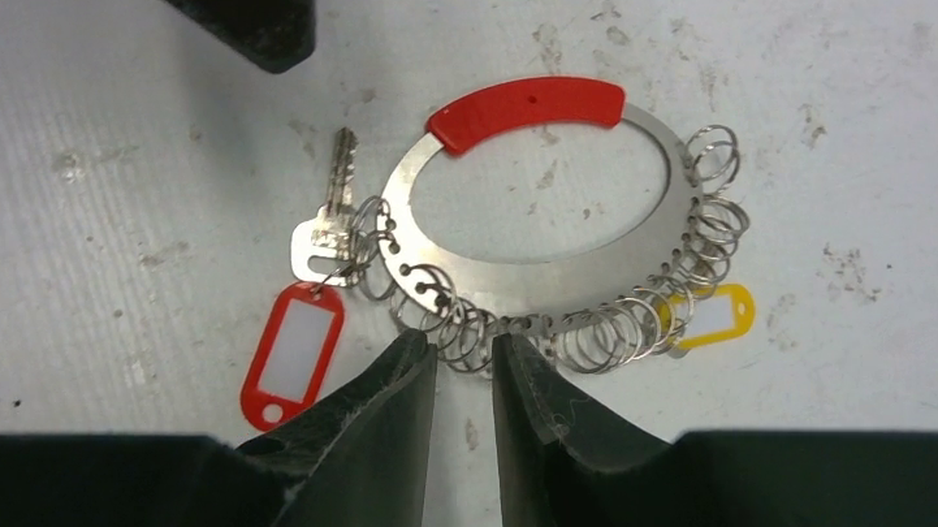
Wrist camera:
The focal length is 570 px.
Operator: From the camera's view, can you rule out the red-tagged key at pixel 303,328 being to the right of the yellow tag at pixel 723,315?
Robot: Yes.
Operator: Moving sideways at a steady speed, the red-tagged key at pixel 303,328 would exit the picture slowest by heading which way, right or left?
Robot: Right.
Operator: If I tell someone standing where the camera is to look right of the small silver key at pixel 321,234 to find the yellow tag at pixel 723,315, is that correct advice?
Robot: Yes.
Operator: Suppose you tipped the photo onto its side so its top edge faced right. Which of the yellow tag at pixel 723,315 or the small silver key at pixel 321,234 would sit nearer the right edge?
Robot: The small silver key.
